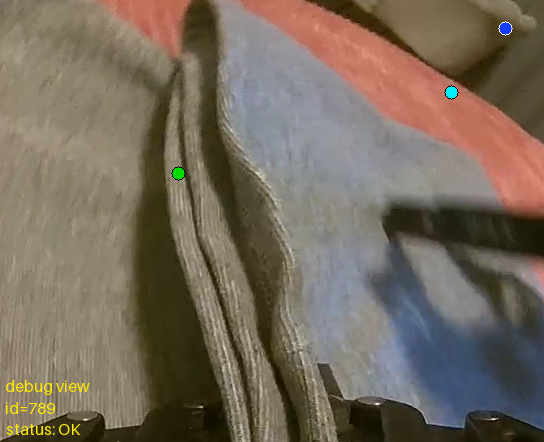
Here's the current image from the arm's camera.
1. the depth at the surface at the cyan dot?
69.7cm
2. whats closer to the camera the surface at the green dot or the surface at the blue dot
the surface at the green dot
